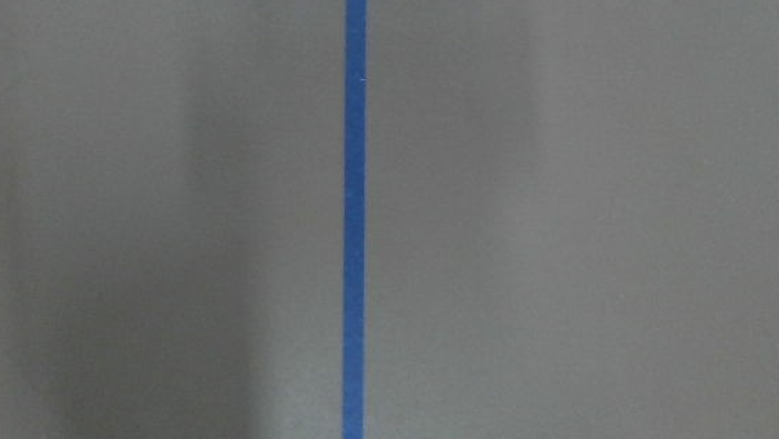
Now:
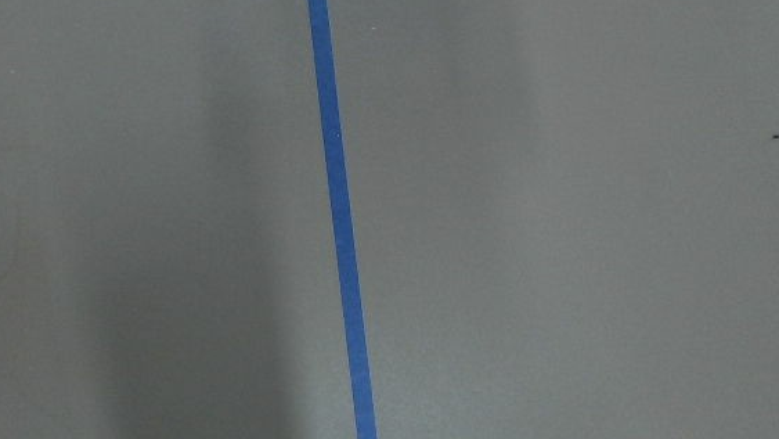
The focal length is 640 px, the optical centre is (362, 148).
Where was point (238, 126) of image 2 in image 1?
[254, 56]
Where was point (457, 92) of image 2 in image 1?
[495, 48]
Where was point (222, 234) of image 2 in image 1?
[222, 171]
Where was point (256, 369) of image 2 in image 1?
[242, 322]
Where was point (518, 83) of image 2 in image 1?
[561, 48]
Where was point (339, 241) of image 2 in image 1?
[350, 194]
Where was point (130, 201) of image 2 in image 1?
[124, 123]
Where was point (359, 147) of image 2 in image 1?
[383, 95]
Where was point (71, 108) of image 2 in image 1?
[69, 12]
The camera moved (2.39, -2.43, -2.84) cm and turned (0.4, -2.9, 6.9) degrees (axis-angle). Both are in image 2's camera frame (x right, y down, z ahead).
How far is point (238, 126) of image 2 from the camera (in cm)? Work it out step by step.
Same point in image 1: (254, 56)
Lens distortion: small
Corrected for the turn = (254, 56) rotated by (-0.4, 2.9, -6.9) degrees = (277, 73)
Parallax in y = 73 - 126 = -53 px
Pixels from centre = 73 - 148 = -75 px
Depth = (focal length * move down - pixels from centre * move ahead) / parallax = (640 * (-2.43) - (-75) * (-2.84)) / (-53) = (-1555.2 - 213) / (-53) = -1768.2 / (-53) = 33.4 cm
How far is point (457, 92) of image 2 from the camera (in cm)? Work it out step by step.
Same point in image 1: (495, 48)
Lens distortion: small
Corrected for the turn = (495, 48) rotated by (-0.4, 2.9, -6.9) degrees = (516, 34)
Parallax in x = 516 - 457 = 59 px
Pixels from centre = 516 - 362 = 154 px
Depth = (focal length * move right - pixels from centre * move ahead) / parallax = (640 * 2.39 - 154 * (-2.84)) / 59 = (1529.6 - (-437.36)) / 59 = 1966.96 / 59 = 33.3 cm
